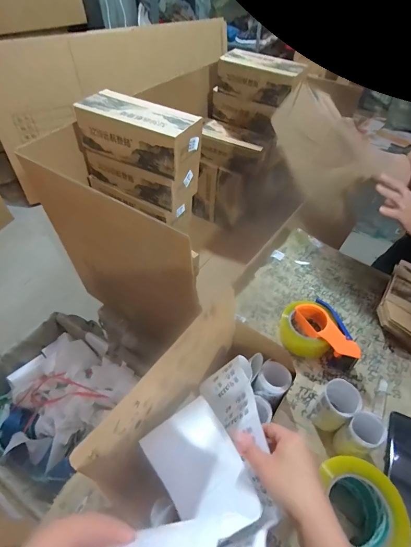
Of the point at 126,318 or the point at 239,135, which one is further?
the point at 239,135

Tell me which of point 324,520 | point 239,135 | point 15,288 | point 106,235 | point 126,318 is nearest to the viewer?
point 324,520

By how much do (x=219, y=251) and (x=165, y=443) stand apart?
1286 mm

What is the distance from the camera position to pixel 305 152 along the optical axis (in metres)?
0.826

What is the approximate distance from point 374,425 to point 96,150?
2.914 feet

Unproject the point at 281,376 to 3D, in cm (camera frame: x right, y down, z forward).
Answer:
(12.7, 17.2, 51.0)

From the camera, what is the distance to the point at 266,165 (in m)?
1.325

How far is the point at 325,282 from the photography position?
810mm

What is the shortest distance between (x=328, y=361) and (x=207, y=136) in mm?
997

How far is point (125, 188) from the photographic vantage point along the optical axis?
2.964 feet

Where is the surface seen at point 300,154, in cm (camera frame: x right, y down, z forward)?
(26.3, -33.0, 84.4)

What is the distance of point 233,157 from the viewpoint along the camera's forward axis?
4.243 feet

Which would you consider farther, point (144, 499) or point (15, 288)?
point (15, 288)

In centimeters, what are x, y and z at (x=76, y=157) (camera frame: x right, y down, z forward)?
(-42.4, -38.3, 100.3)

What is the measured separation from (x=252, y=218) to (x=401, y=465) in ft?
3.769

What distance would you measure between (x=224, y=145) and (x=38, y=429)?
3.959ft

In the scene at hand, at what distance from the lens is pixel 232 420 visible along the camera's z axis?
44.1 cm

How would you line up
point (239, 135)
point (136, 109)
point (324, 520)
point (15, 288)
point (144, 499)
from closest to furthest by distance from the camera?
point (324, 520), point (144, 499), point (136, 109), point (239, 135), point (15, 288)

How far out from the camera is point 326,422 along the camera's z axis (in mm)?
520

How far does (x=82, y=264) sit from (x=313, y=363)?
2.530 feet

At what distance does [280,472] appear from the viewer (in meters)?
0.321

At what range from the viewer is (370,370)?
630mm
